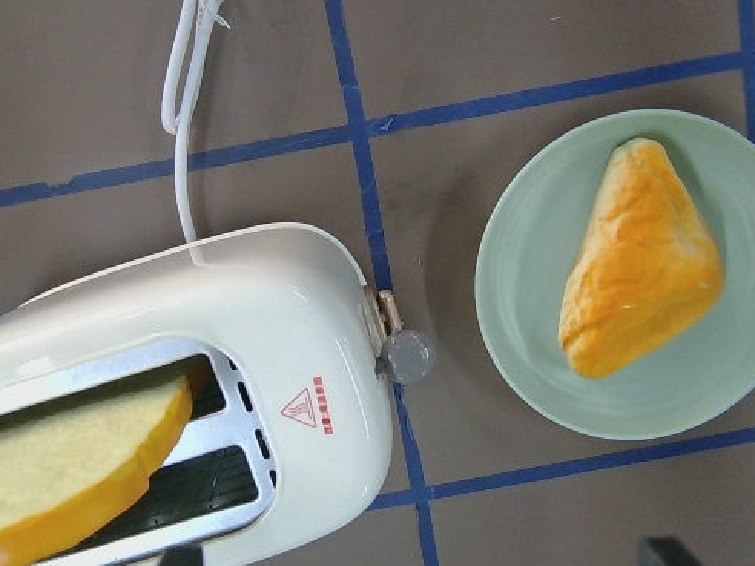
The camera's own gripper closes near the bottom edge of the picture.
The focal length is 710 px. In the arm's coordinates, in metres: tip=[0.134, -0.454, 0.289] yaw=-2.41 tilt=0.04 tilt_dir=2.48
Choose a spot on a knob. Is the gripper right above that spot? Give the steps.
Knob: pixel (407, 356)
Going straight down, the gripper lands at: (389, 384)
Error right in the image ≈ 0.008 m
Error up in the image ≈ 0.012 m
Image right, in the arm's axes = (cos(yaw), sin(yaw)) = (cos(-2.41), sin(-2.41)) = (-0.744, -0.668)
Image up, in the arm's axes = (-sin(yaw), cos(yaw)) = (0.668, -0.744)
Move = error right × image right + error up × image up = 0.008 × (-0.744, -0.668) + 0.012 × (0.668, -0.744) = (0.002, -0.014) m
Target = tip + move = (0.134, -0.454) + (0.002, -0.014) = (0.136, -0.468) m
Length of the move = √(0.002² + (-0.014)²) = 0.014 m
Lined up (within 0.02 m)? 0.014 < 0.02, so yes
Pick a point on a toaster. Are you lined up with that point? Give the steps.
Toaster: pixel (286, 330)
Going straight down, the gripper lands at: (389, 384)
Error right in the image ≈ -0.042 m
Error up in the image ≈ 0.030 m
Image right, in the arm's axes = (cos(yaw), sin(yaw)) = (cos(-2.41), sin(-2.41)) = (-0.744, -0.668)
Image up, in the arm's axes = (-sin(yaw), cos(yaw)) = (0.668, -0.744)
Move = error right × image right + error up × image up = -0.042 × (-0.744, -0.668) + 0.030 × (0.668, -0.744) = (0.051, 0.006) m
Target = tip + move = (0.134, -0.454) + (0.051, 0.006) = (0.185, -0.448) m
Length of the move = √(0.051² + 0.006²) = 0.051 m
Lined up (within 0.02 m)? 0.051 ≥ 0.02, so no
